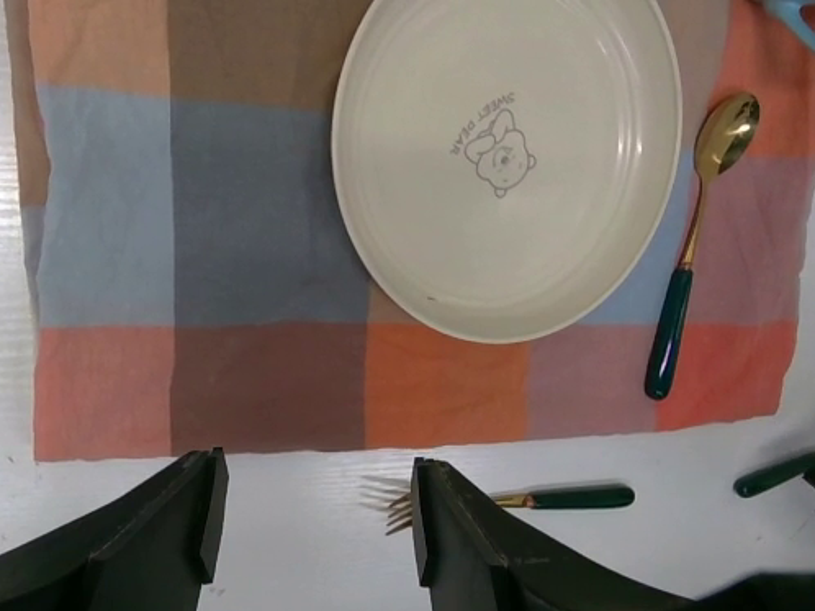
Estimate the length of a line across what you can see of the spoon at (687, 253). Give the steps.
Physical size: about 17.5 cm
Endpoints: (644, 383), (740, 94)
Size in the image = sqrt((740 - 644)^2 + (383 - 94)^2) = 305 px
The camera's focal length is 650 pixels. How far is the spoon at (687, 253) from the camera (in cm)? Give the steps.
Depth = focal length * physical size / size in the image = 650 * 17.5 / 305 = 37.3 cm
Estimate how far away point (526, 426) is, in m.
0.395
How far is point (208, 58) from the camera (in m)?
0.277
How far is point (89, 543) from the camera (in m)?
0.092
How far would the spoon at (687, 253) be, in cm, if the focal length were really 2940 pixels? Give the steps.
Depth = focal length * physical size / size in the image = 2940 * 17.5 / 305 = 168.7 cm
